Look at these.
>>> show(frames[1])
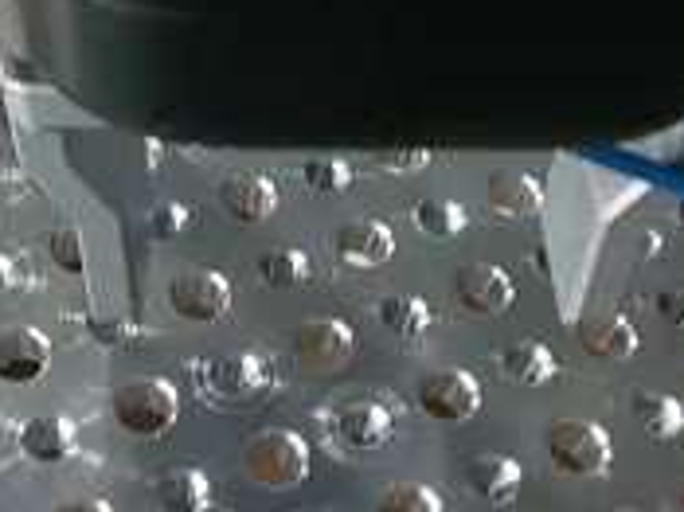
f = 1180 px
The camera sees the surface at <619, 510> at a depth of 17.3 cm.
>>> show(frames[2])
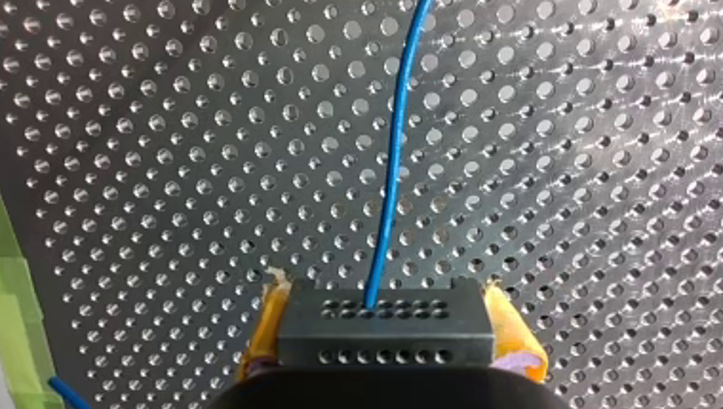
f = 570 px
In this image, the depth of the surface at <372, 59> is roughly 31.2 cm.
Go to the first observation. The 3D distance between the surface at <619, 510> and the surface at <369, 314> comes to 4.6 cm.
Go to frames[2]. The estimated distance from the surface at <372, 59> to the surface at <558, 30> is 9.7 cm.
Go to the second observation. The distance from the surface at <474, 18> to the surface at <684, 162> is 13.8 cm.
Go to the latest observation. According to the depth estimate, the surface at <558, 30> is 29.6 cm from the camera.
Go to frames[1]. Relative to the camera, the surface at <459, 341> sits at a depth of 18.3 cm.
